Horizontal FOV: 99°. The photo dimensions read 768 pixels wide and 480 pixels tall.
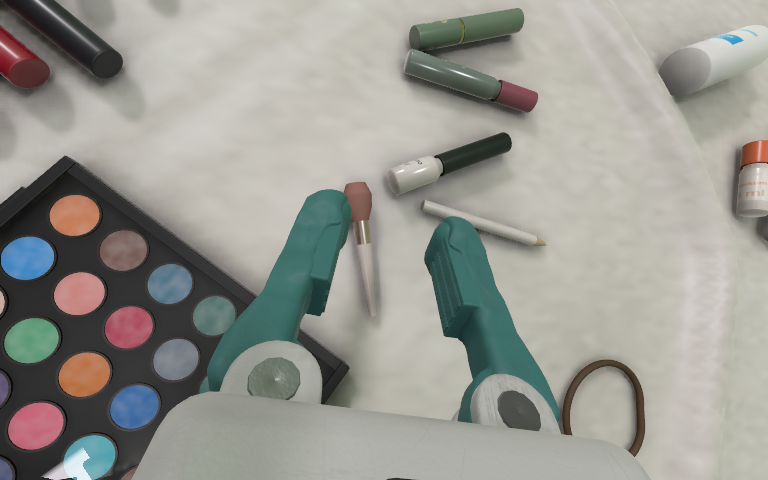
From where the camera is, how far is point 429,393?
8.22 inches

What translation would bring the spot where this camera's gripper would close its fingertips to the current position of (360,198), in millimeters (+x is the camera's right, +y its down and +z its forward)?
(-16, -21, 69)

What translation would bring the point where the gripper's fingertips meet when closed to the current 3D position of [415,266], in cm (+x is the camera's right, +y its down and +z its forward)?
(1.9, 2.1, 9.4)

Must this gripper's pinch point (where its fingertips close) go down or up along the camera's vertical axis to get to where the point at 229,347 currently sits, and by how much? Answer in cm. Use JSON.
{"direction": "down", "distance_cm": 2.5}

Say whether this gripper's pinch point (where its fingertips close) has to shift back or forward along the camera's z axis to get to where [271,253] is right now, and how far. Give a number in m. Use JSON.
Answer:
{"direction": "forward", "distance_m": 0.069}

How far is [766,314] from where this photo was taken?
0.303m

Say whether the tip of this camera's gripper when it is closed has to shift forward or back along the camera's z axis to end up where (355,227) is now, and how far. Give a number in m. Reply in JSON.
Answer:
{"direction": "forward", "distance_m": 0.074}

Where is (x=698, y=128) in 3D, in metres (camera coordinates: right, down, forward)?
(0.289, -0.102, 0.302)

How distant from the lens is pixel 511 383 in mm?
74

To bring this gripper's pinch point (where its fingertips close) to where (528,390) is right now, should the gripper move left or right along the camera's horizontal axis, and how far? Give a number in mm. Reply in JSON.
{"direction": "right", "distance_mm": 30}

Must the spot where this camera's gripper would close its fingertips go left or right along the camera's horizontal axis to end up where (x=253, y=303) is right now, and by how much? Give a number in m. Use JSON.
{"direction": "left", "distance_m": 0.032}

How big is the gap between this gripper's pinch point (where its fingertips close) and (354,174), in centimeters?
9.8

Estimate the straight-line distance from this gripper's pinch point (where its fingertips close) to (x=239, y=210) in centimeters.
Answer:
10.9

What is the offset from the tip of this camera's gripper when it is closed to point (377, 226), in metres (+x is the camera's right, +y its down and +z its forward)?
(-0.006, -0.005, 0.088)

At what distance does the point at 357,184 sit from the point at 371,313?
0.078 m

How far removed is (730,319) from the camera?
0.866 ft

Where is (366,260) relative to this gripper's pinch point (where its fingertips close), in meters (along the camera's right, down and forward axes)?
(-0.013, 0.016, 0.074)

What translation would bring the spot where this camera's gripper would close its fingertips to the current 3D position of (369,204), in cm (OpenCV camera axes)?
(-1.1, -1.7, 7.3)
